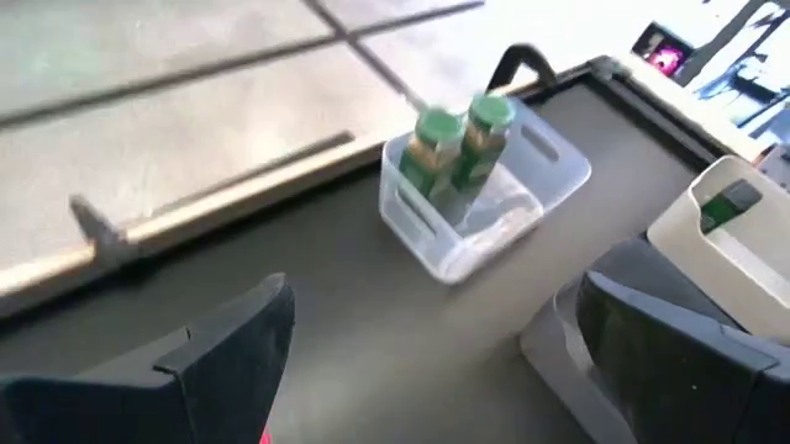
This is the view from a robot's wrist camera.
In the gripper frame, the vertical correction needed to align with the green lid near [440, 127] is 13 mm up.
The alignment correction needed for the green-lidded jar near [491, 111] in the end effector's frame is 85 mm to the right and 27 mm up.
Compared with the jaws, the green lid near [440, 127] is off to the right.
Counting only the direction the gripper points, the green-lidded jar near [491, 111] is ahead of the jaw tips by 331 mm.
